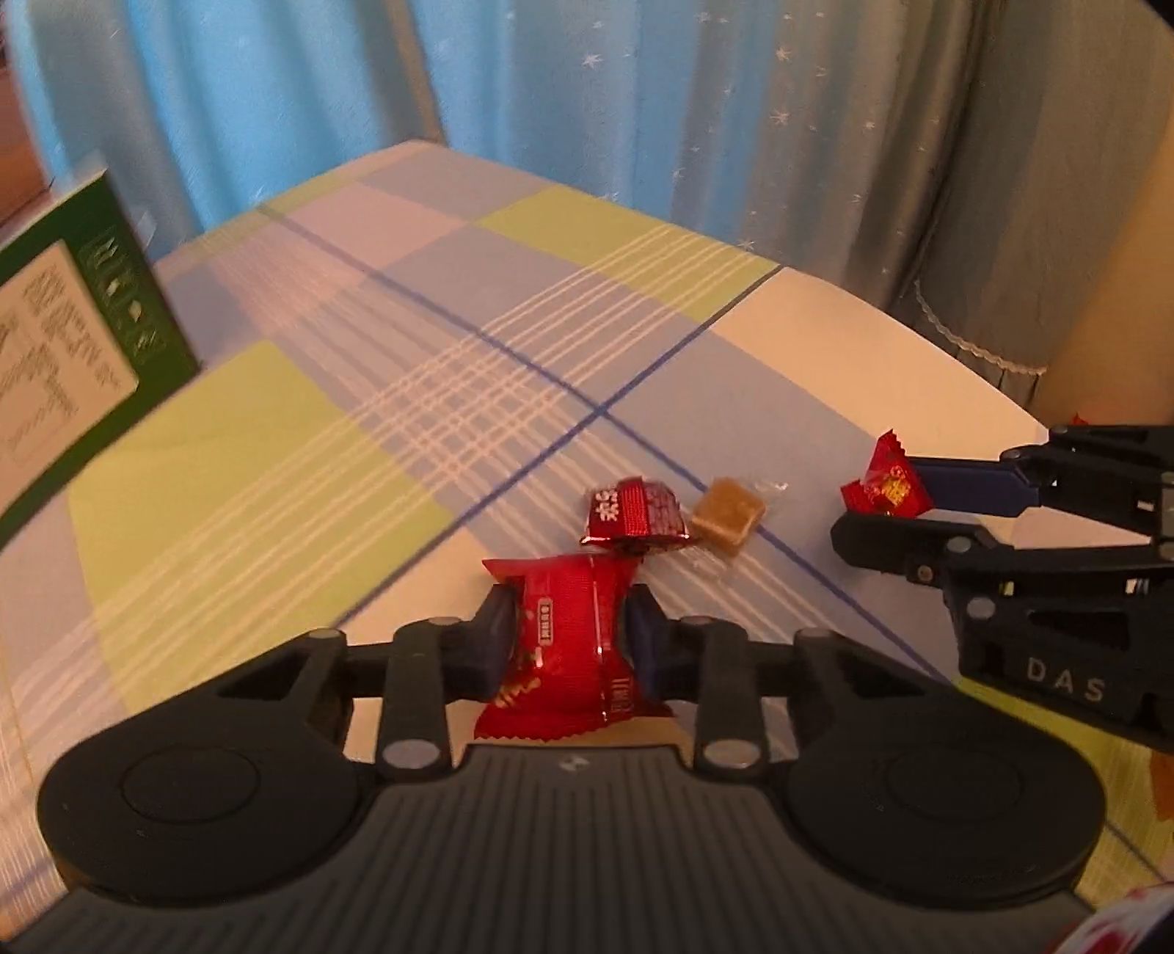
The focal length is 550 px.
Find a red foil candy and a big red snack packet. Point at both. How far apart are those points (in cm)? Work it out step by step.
Red foil candy: pixel (635, 514), depth ≈ 16.3 cm
Big red snack packet: pixel (562, 646), depth ≈ 12.8 cm
Gap in the image plane ≈ 3.6 cm
Depth gap = 16.3 - 12.8 = 3.5 cm
Distance = √(gap in the image plane² + depth gap²) = √(3.6² + 3.5²) = 5.0 cm
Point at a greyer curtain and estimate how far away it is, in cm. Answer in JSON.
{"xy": [918, 147], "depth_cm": 79.4}
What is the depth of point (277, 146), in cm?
46.0
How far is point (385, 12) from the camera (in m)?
0.348
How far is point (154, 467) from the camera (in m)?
0.206
